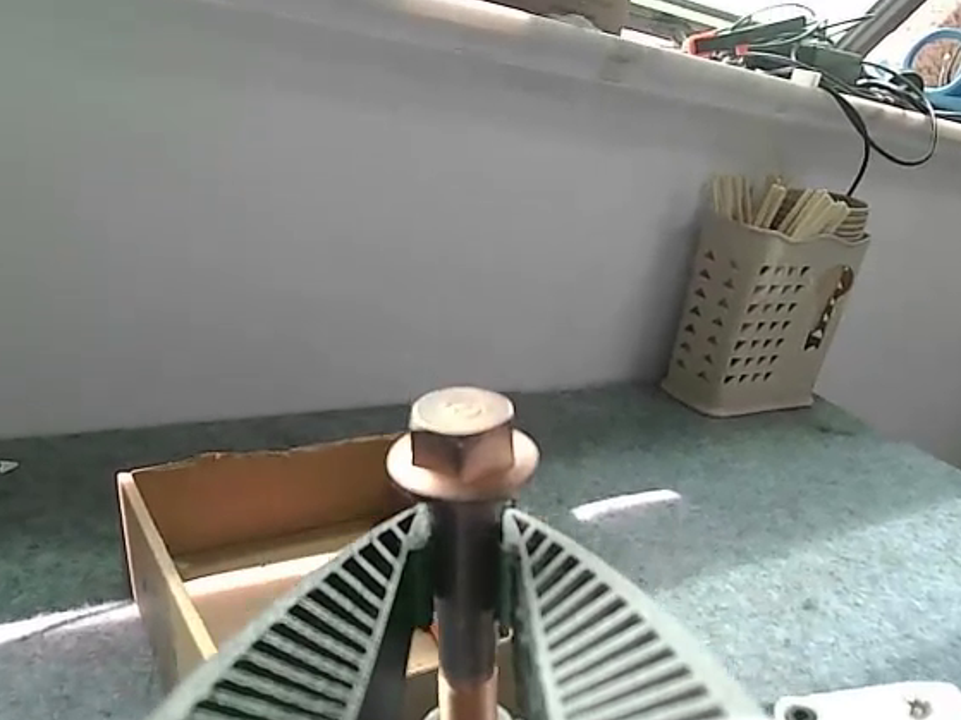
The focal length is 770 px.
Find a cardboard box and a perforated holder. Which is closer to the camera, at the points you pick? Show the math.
Cardboard box: at (224, 530), depth ≈ 37.1 cm
Perforated holder: at (765, 298), depth ≈ 62.6 cm
Depths: 37.1 < 62.6
Closer to the camera: cardboard box
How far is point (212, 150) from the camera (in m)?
0.427
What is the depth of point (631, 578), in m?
0.414
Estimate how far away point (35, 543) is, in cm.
35.7
